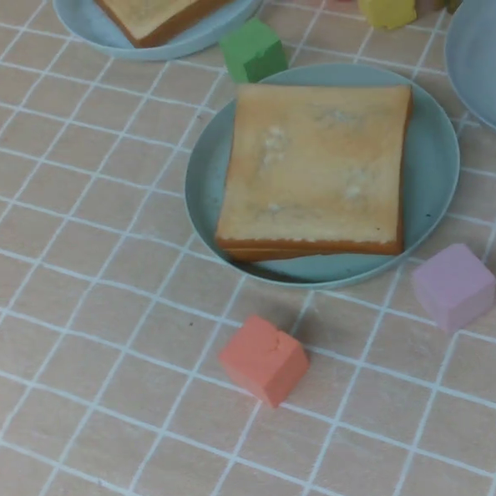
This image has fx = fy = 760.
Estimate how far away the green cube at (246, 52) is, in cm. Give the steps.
True size ≈ 4.4 cm
Edges: (224, 63), (279, 39)
Size in pixels = sqrt((279 - 224)^2 + (63 - 39)^2) = 60 px
Distance from the camera = focal length * true size / size in pixels = 760 * 4.4 / 60 = 55.7 cm
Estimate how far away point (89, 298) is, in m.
0.51
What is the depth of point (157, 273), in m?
0.52
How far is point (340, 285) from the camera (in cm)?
47.7
